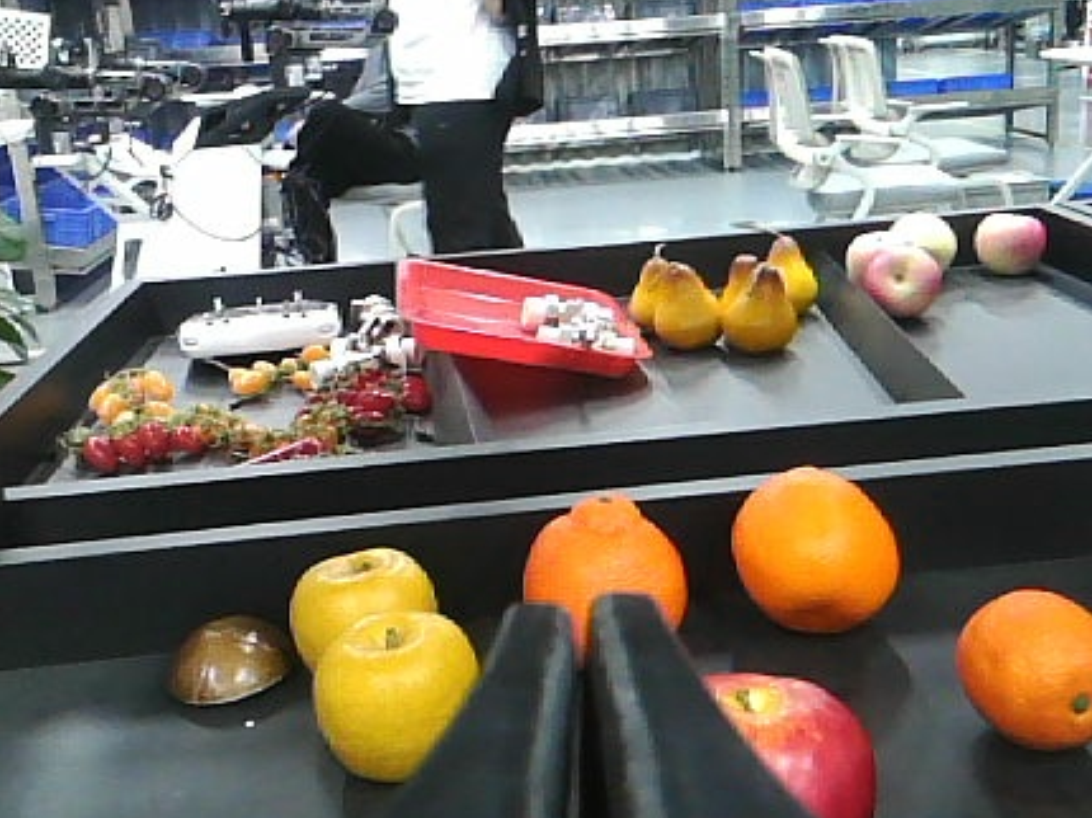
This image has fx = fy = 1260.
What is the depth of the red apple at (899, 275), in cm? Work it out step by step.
Physical span ≈ 8.3 cm
Endpoints: (874, 250), (928, 304)
Span in the image = √((928 - 874)² + (304 - 250)²) = 76 px
Distance from the camera = focal length · physical span / span in the image = 1260 · 8.3 / 76 = 137.6 cm
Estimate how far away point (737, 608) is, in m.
0.778
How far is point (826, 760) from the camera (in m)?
0.504
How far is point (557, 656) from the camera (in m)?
0.103
